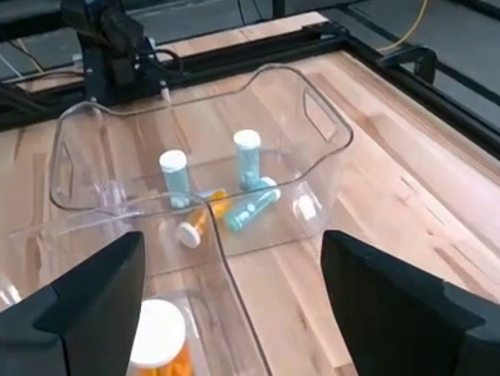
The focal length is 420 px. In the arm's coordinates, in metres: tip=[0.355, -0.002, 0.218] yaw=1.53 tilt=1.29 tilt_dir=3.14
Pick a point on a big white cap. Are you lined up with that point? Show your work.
Big white cap: pixel (189, 238)
Spot straight below the gripper: below the image
Error right in the image ≈ -0.045 m
Error up in the image ≈ 0.189 m
Image right, in the arm's axes = (cos(yaw), sin(yaw)) = (cos(1.53), sin(1.53)) = (0.041, 0.999)
Image up, in the arm's axes = (-sin(yaw), cos(yaw)) = (-0.999, 0.041)
Move = error right × image right + error up × image up = -0.045 × (0.041, 0.999) + 0.189 × (-0.999, 0.041) = (-0.191, -0.037) m
New position = tip + move = (0.355, -0.002) + (-0.191, -0.037) = (0.164, -0.039) m
Length of the move = √((-0.191)² + (-0.037)²) = 0.195 m
Lined up (within 0.02 m)? 0.195 ≥ 0.02, so no
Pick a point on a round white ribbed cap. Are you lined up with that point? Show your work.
Round white ribbed cap: pixel (172, 158)
Spot straight below the gripper: below the image
Error right in the image ≈ -0.059 m
Error up in the image ≈ 0.269 m
Image right, in the arm's axes = (cos(yaw), sin(yaw)) = (cos(1.53), sin(1.53)) = (0.041, 0.999)
Image up, in the arm's axes = (-sin(yaw), cos(yaw)) = (-0.999, 0.041)
Move = error right × image right + error up × image up = -0.059 × (0.041, 0.999) + 0.269 × (-0.999, 0.041) = (-0.271, -0.048) m
New position = tip + move = (0.355, -0.002) + (-0.271, -0.048) = (0.084, -0.050) m
Length of the move = √((-0.271)² + (-0.048)²) = 0.275 m
Lined up (within 0.02 m)? 0.275 ≥ 0.02, so no
